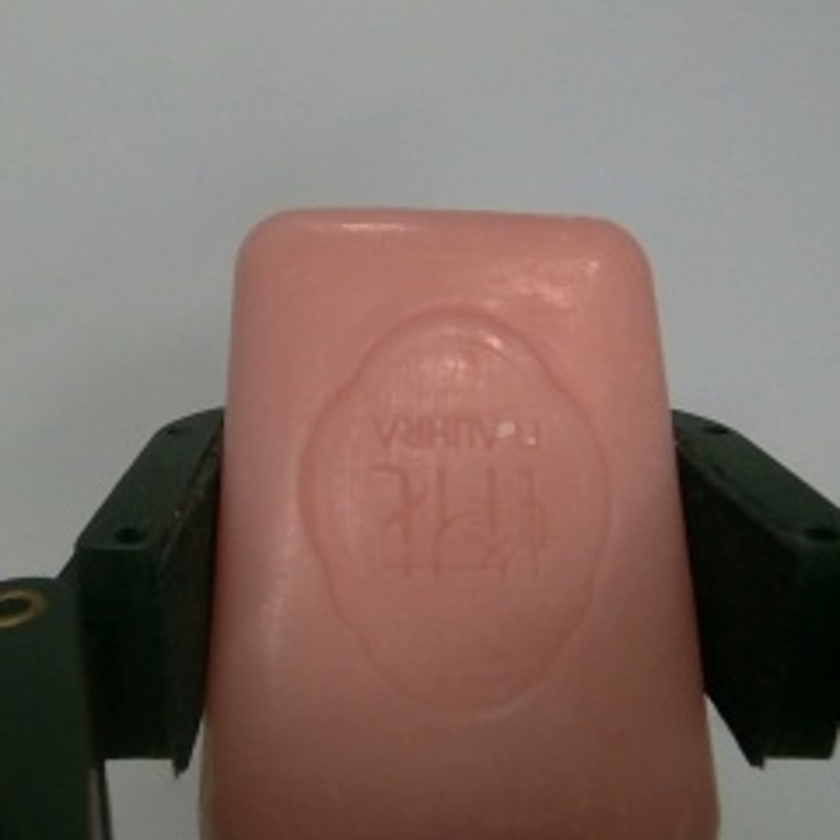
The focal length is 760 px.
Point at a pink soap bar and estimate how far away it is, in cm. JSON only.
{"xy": [456, 673], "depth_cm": 7.3}
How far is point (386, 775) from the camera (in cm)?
7.0
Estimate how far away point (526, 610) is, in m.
0.075
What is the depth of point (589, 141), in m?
0.232
